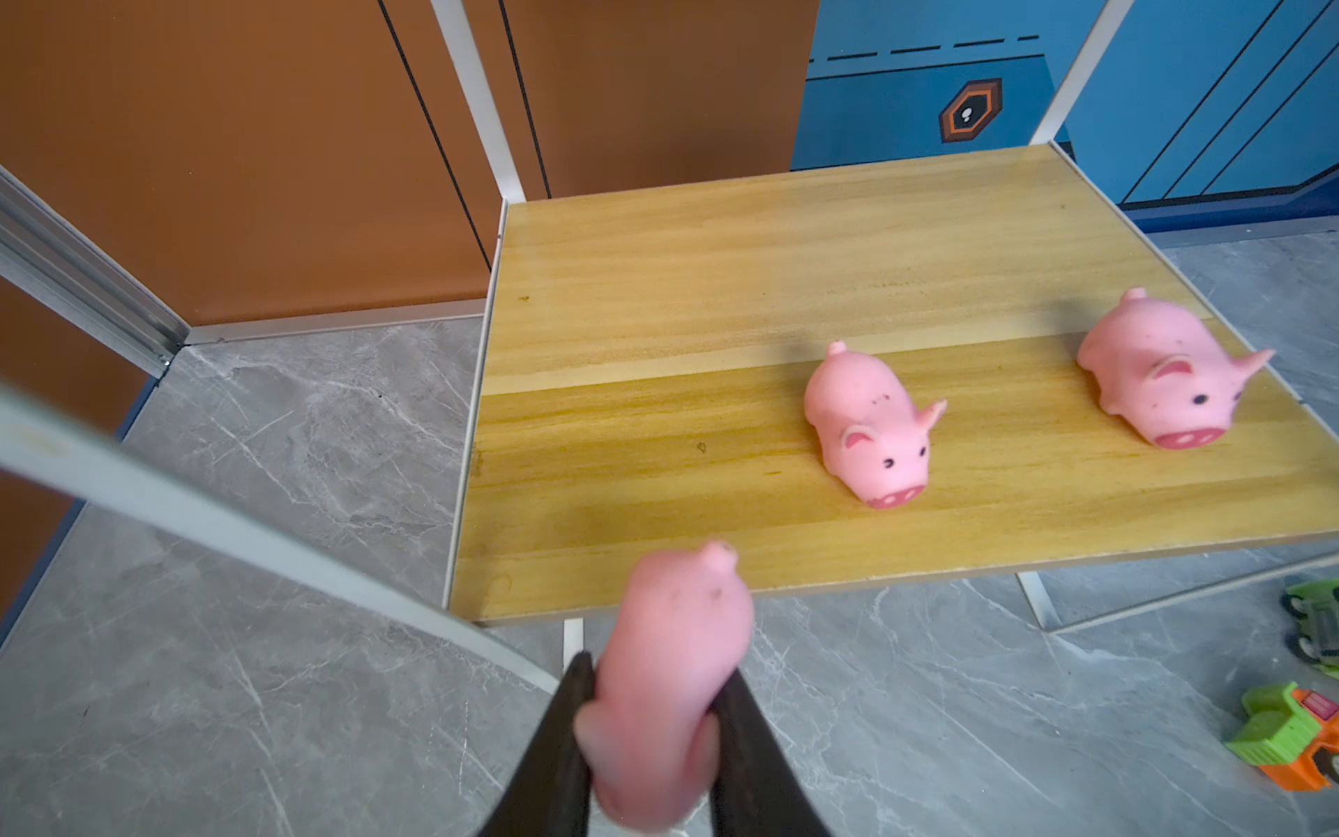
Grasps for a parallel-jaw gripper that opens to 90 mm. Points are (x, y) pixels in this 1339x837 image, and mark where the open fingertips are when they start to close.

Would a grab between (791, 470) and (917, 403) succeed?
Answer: Yes

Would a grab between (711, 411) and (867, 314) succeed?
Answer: No

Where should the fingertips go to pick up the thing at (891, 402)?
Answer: [[797, 352], [931, 539]]

